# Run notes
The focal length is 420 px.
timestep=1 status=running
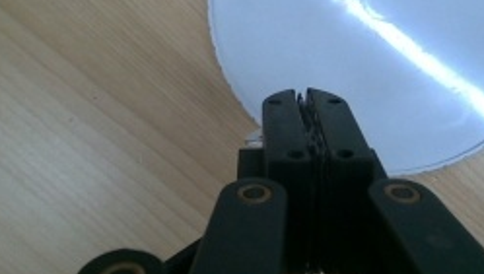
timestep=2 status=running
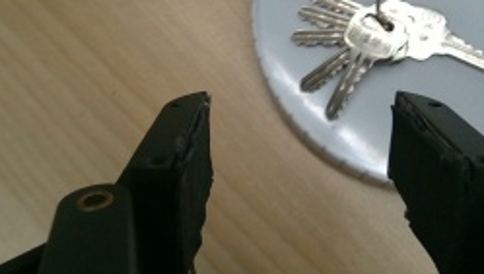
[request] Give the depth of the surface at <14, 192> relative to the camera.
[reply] About 21.2 centimetres.
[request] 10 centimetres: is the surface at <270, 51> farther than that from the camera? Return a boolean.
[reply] True
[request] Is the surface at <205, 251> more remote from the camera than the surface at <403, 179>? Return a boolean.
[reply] True
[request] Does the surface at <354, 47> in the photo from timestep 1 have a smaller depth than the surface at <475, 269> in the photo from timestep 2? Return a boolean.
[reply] False
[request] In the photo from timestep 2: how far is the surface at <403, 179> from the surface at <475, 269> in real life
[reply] About 2.4 centimetres.
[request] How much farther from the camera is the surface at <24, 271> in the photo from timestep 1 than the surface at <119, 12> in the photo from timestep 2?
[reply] 3.6 centimetres.
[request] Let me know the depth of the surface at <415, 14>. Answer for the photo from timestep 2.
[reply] About 18.6 centimetres.
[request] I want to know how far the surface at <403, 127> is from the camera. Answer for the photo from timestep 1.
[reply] About 20.0 centimetres.
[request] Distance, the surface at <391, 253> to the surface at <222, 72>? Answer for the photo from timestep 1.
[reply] About 17.0 centimetres.
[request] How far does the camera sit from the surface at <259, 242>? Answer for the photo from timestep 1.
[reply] About 6.2 centimetres.
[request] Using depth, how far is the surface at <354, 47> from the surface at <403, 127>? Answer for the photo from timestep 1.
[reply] About 4.5 centimetres.
